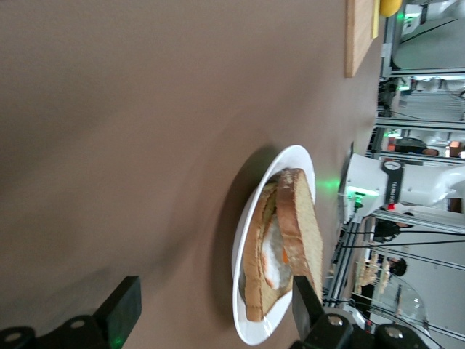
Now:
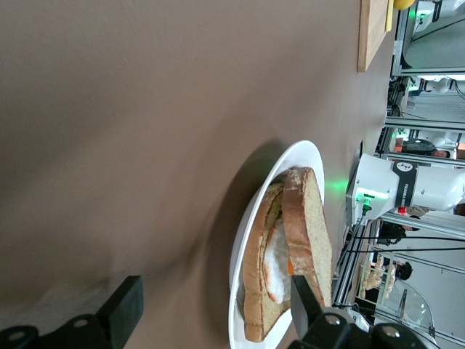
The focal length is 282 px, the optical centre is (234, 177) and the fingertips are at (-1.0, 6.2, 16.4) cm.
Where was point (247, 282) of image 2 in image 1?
[247, 270]
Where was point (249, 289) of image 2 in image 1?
[249, 276]
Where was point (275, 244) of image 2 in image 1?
[271, 236]
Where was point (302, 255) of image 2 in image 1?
[294, 244]
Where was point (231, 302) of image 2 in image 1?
[234, 290]
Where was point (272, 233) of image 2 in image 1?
[268, 227]
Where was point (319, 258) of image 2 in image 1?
[310, 248]
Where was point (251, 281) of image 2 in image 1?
[251, 269]
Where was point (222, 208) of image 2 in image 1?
[225, 205]
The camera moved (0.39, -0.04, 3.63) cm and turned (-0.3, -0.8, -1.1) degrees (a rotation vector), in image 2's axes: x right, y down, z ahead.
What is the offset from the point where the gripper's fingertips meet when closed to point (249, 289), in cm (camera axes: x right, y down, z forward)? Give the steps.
Match in image 1: (249, 276)
Lens distortion: small
With the camera's turn undone = (249, 276) rotated by (0.3, 0.8, 1.1) degrees = (251, 275)
Disparity in y = 275 - 289 = -14 px
Pixels from centre = 275 - 177 = 98 px
Depth = (focal length × move down - pixels from centre × move ahead) / disparity = (282 × (-0.04) - 98 × 3.63) / (-14) = (-11.28 - 355.74) / (-14) = -367.02 / (-14) = 26.2 cm
Right of the camera = (x - centre x) × depth / focal length = (249 - 234) × 26.2 / 282 = 1.4 cm
Down from the camera = (y - centre y) × depth / focal length = (289 - 177) × 26.2 / 282 = 10.4 cm
From the fingertips = (right, down, depth) - fingertips = (1.4, 10.4, 26.2) - (-1.0, 6.2, 16.4) = (2.4, 4.2, 9.8) cm
Would the fingertips close on that exact spot? no
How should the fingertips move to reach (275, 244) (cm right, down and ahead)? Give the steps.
Match in image 1: (271, 236)
Lens distortion: small
With the camera's turn undone = (271, 236) rotated by (0.3, 0.8, 1.1) degrees = (274, 235)
Disparity in y = 235 - 244 = -9 px, too small to triangulate
Depth ≈ 25.7 cm
Right of the camera = (x - centre x) × depth / focal length = (275 - 234) × 25.7 / 282 = 3.7 cm
Down from the camera = (y - centre y) × depth / focal length = (244 - 177) × 25.7 / 282 = 6.1 cm
From the fingertips = (right, down, depth) - fingertips = (3.7, 6.1, 25.7) - (-1.0, 6.2, 16.4) = (4.7, -0.1, 9.3) cm
Would the fingertips close on that exact spot? no
